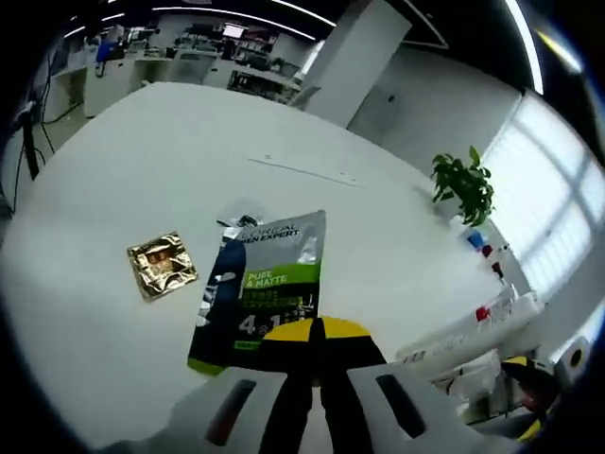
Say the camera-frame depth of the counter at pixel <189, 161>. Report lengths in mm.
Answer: 278
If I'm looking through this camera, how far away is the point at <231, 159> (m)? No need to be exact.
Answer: 0.33
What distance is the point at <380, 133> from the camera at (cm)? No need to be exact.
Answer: 285
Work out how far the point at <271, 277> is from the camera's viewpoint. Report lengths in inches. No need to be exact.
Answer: 6
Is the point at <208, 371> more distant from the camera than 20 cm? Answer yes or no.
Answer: No.
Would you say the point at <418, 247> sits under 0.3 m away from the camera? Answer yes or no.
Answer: No.
